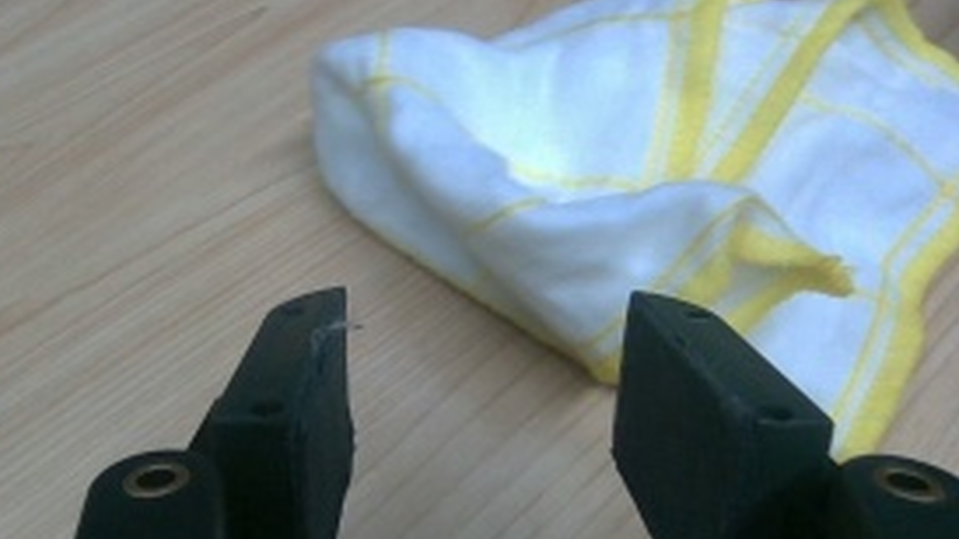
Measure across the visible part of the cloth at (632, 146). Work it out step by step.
Actual size: about 16.6 cm
Edges: (328, 48), (954, 251)
Size in pixels = sqrt((954 - 328)^2 + (251 - 48)^2) = 658 px
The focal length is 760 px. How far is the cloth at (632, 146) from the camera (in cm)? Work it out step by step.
Distance = focal length * actual size / size in pixels = 760 * 16.6 / 658 = 19.2 cm
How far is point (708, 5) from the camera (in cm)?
18.8
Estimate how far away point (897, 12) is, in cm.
20.1
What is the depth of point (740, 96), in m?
0.18
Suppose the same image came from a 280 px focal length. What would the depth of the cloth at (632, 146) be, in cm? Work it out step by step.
Distance = focal length * actual size / size in pixels = 280 * 16.6 / 658 = 7.1 cm
